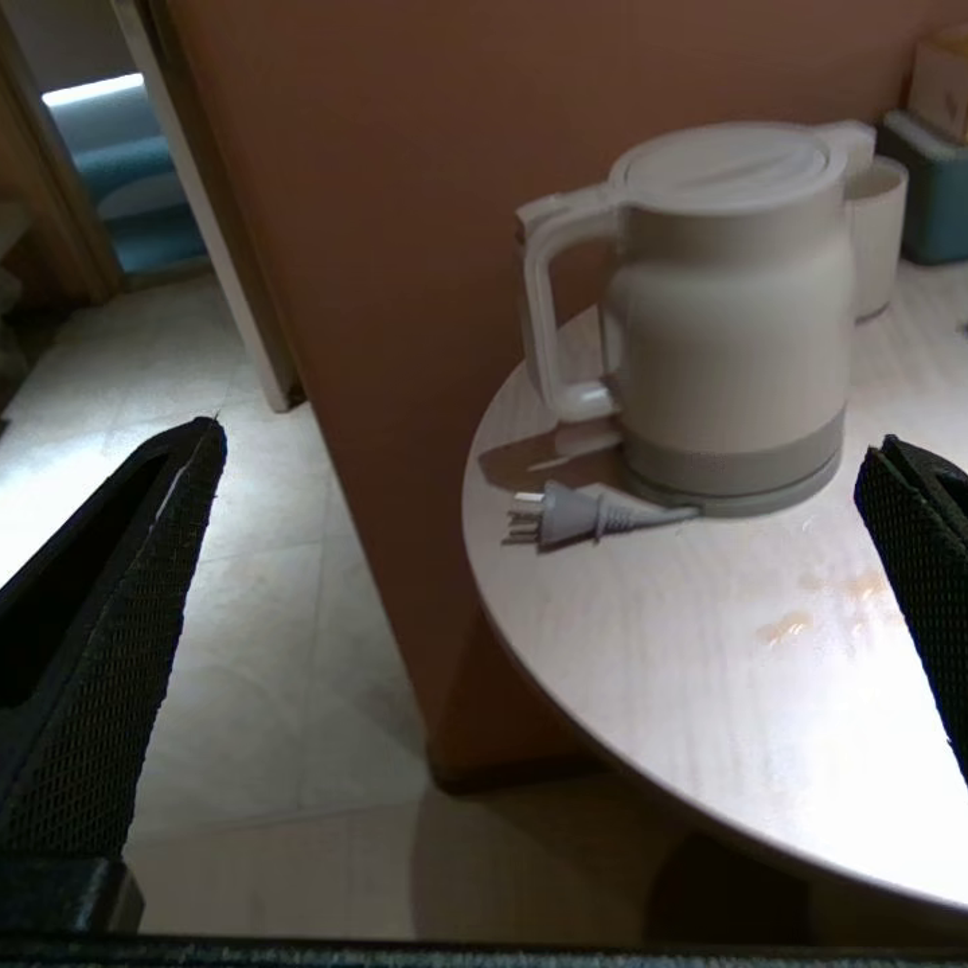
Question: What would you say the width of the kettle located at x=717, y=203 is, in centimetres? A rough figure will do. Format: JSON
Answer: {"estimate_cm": 18}

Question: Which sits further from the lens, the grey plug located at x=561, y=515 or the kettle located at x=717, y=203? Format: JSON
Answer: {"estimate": "grey plug"}

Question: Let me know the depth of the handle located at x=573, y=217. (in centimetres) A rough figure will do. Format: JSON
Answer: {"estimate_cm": 45}

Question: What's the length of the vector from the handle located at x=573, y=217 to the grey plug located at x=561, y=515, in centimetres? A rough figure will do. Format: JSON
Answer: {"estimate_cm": 17}

